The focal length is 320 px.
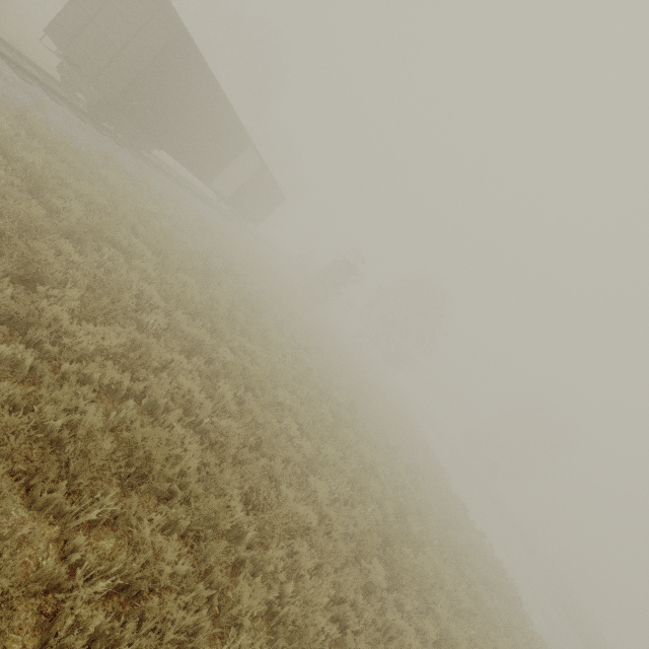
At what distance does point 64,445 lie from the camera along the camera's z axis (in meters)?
3.59

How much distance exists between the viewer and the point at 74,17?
36.2ft

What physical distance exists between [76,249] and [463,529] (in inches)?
740

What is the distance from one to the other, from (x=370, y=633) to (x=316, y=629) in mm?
1182

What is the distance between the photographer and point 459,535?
14.0 m

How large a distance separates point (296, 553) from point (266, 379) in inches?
177

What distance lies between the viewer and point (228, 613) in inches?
142

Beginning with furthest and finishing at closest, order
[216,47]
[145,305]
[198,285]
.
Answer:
[216,47] → [198,285] → [145,305]

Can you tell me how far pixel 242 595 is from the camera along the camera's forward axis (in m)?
3.62

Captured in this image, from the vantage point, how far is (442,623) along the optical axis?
725 cm

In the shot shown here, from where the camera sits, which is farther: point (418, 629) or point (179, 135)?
point (179, 135)

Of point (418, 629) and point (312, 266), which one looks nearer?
point (418, 629)

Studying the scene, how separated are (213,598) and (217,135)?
18113 mm

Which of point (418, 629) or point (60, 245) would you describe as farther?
point (418, 629)

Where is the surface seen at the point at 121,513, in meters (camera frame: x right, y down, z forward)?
(-2.21, 2.05, 3.52)

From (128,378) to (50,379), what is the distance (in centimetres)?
97

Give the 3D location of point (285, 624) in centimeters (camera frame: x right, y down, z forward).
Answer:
(-49, 378, 410)

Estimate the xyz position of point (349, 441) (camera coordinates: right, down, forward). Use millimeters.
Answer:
(848, 3996, 11070)

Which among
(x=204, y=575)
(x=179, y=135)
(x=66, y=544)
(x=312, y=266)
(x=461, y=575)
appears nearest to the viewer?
(x=66, y=544)

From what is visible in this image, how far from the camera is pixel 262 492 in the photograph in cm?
514

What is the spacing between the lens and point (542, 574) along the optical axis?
110 feet
